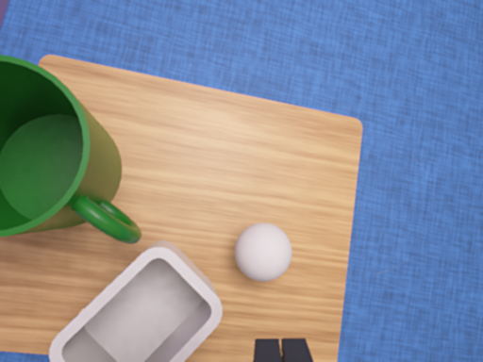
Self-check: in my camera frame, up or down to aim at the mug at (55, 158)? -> up
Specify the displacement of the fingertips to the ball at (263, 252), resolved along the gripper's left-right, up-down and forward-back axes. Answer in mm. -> 2 millimetres left / 1 millimetre up / 102 millimetres forward
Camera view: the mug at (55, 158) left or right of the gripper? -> left
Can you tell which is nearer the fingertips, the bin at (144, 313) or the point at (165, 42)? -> the bin at (144, 313)
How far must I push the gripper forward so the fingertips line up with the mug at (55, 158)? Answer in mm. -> 130 millimetres
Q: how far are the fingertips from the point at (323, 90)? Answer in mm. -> 231 millimetres
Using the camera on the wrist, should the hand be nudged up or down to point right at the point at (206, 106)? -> up
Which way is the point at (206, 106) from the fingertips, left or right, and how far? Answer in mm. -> 48 millimetres left
